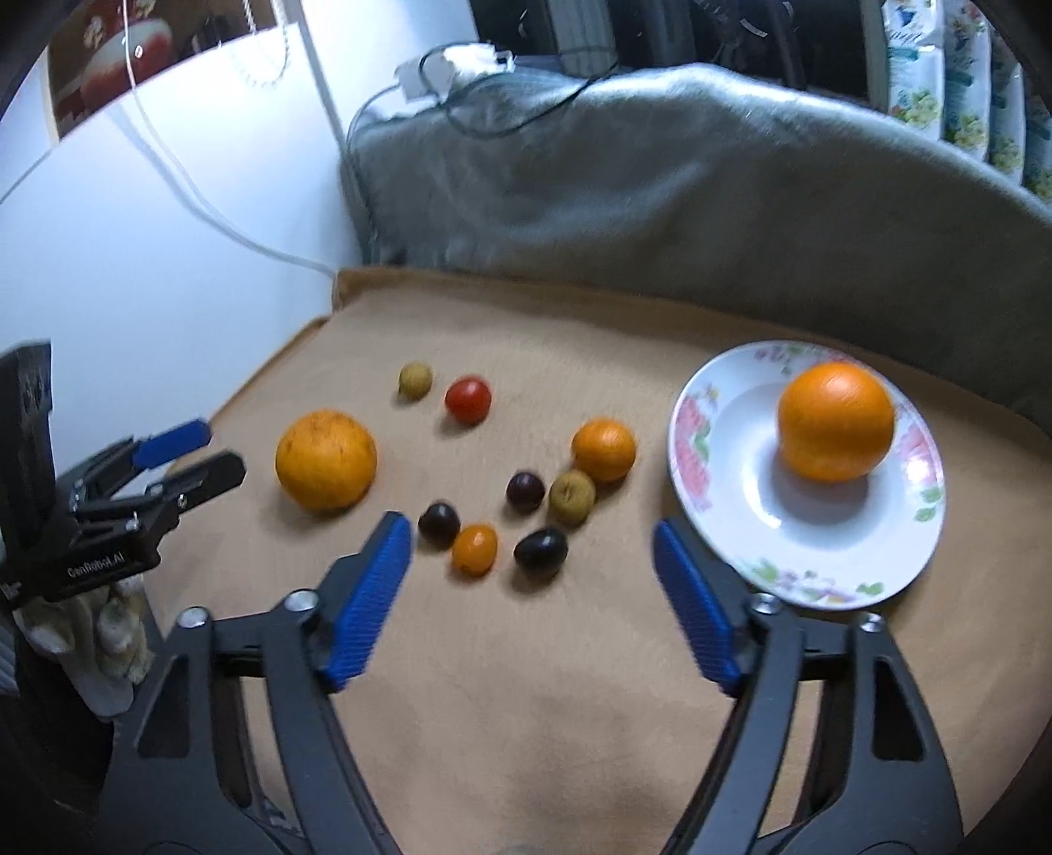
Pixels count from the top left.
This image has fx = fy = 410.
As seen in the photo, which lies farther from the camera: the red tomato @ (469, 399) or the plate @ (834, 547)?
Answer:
The red tomato is further away.
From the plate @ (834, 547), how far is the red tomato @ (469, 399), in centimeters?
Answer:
Just about 24.3 centimeters.
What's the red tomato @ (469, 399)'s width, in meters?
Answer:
I'd put it at 0.031 meters.
